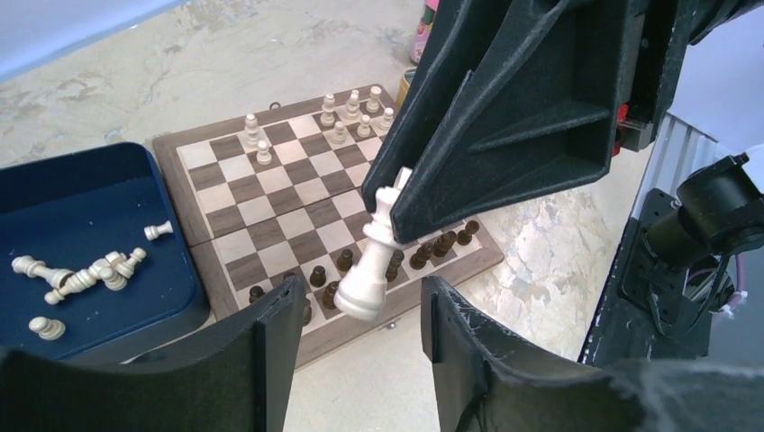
how far left or right do the fingers have to go to be in line with the board at (271, 216)
(Unit: cm) Leave out the unit. Positive means left.

11.0

The beige pawn at (49, 328), left of the hand or right of it?

left

How should I move, left or right, to get my gripper in line with the blue tray at (83, 198)?

left

Along the tool's pointing axis, how far past the tip is the board at (271, 216)? (Unit: cm) Leave out the unit.

18.6

How much approach distance remains between the fingertips and the blue tray at (83, 198)? (Unit: cm) Leave out the unit.

19.6

